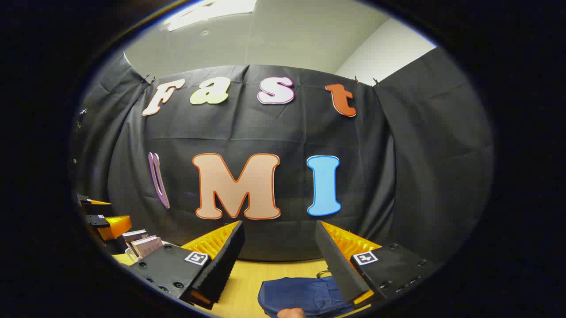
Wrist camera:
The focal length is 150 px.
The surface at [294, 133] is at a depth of 25 inches.
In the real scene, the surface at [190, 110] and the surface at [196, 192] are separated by 18 inches, point to point.
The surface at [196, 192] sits 20 inches from the camera.
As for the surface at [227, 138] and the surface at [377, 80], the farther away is the surface at [377, 80].
